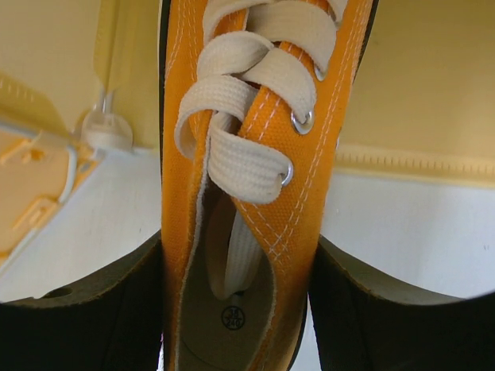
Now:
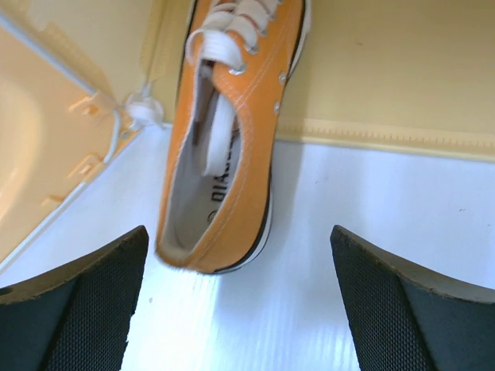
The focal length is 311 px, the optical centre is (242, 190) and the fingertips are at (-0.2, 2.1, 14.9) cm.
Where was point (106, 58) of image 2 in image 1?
[46, 77]
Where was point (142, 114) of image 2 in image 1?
[105, 142]
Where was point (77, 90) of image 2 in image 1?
[9, 138]
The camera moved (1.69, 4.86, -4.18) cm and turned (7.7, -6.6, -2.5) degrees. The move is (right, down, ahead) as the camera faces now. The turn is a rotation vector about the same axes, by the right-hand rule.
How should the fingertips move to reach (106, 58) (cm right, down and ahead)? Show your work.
Same point in image 1: (46, 77)
Lens distortion: small
Without the rotation = (46, 77) rotated by (-7.7, 6.6, 2.5) degrees = (103, 121)
Parallax in y = 121 - 58 = 63 px
Pixels from centre = 121 - 190 = -69 px
Depth = (focal length × move down - pixels from centre × move ahead) / parallax = (311 × 4.86 - (-69) × (-4.18)) / 63 = (1511.46 - 288.42) / 63 = 1223.04 / 63 = 19.4 cm
Right of the camera ≈ -8.6 cm
Down from the camera ≈ -8.4 cm
From the fingertips = (right, down, depth) - fingertips = (-8.6, -8.4, 19.4) - (-0.2, 2.1, 14.9) = (-8.4, -10.5, 4.5) cm
Between the fingers? no
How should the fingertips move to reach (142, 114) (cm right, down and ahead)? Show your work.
Same point in image 1: (105, 142)
Lens distortion: small
Without the rotation = (105, 142) rotated by (-7.7, 6.6, 2.5) degrees = (148, 180)
Parallax in y = 180 - 114 = 66 px
Pixels from centre = 180 - 190 = -10 px
Depth = (focal length × move down - pixels from centre × move ahead) / parallax = (311 × 4.86 - (-10) × (-4.18)) / 66 = (1511.46 - 41.8) / 66 = 1469.66 / 66 = 22.3 cm
Right of the camera = (x - centre x) × depth / focal length = (142 - 242) × 22.3 / 311 = -7.2 cm
Down from the camera = (y - centre y) × depth / focal length = (114 - 190) × 22.3 / 311 = -5.4 cm
From the fingertips = (right, down, depth) - fingertips = (-7.2, -5.4, 22.3) - (-0.2, 2.1, 14.9) = (-7.0, -7.5, 7.4) cm
Between the fingers? no
